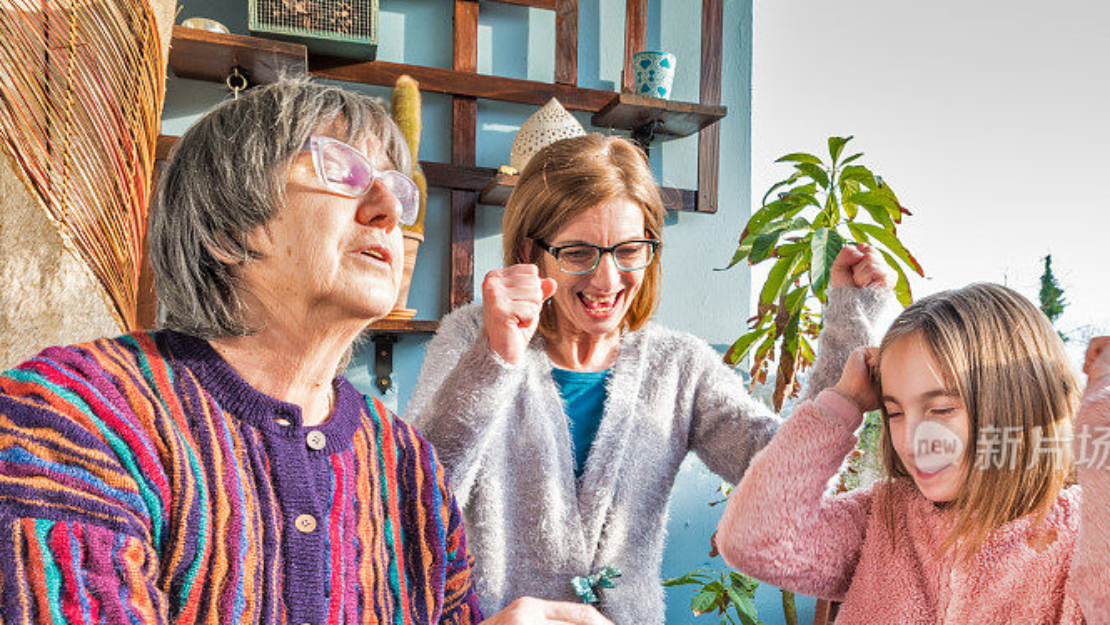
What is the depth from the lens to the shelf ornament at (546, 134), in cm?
243.9
